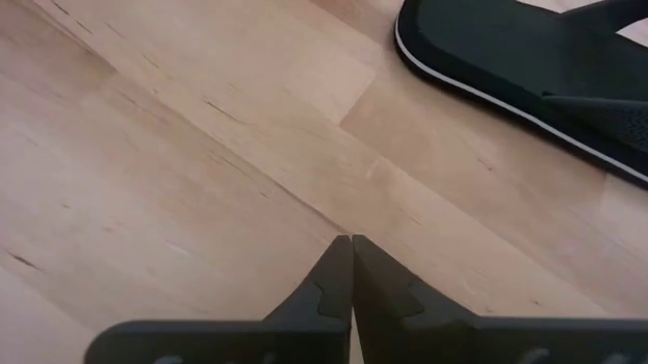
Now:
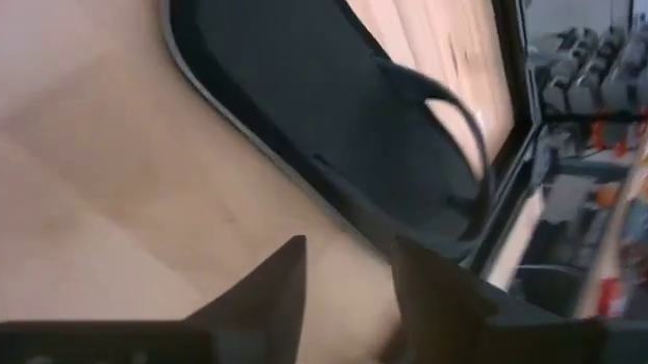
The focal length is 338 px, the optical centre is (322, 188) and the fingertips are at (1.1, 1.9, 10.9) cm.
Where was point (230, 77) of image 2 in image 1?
[455, 56]
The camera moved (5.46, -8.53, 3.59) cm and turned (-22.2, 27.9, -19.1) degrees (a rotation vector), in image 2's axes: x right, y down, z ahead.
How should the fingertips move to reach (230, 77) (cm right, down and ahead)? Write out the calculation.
Same point in image 1: (455, 56)
Lens distortion: small
With the camera's turn undone = (455, 56) rotated by (22.2, -27.9, 19.1) degrees = (358, -70)
Parallax in y = -70 - 77 = -147 px
Pixels from centre = -70 - 188 = -258 px
Depth = (focal length * move down - pixels from centre * move ahead) / parallax = (338 * (-8.53) - (-258) * 3.59) / (-147) = (-2883.14 - (-926.22)) / (-147) = -1956.92 / (-147) = 13.3 cm
Right of the camera = (x - centre x) * depth / focal length = (230 - 322) * 13.3 / 338 = -3.6 cm
Down from the camera = (y - centre y) * depth / focal length = (77 - 188) * 13.3 / 338 = -4.4 cm
From the fingertips = (right, down, depth) - fingertips = (-3.6, -4.4, 13.3) - (1.1, 1.9, 10.9) = (-4.7, -6.3, 2.4) cm
Would the fingertips close on that exact spot? no
